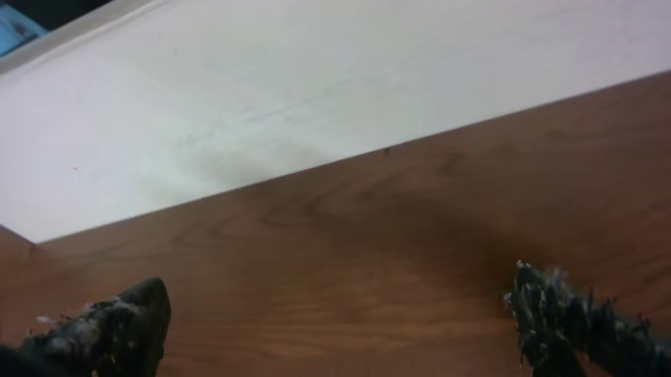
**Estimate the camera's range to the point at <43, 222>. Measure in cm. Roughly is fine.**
82 cm

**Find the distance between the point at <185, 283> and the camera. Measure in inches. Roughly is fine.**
23 in

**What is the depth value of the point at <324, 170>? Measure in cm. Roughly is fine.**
66 cm

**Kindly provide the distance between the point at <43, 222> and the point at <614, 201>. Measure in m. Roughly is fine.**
1.13 m

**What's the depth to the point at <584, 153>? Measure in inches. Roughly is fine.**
19 in

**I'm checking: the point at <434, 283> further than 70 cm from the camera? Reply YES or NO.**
NO

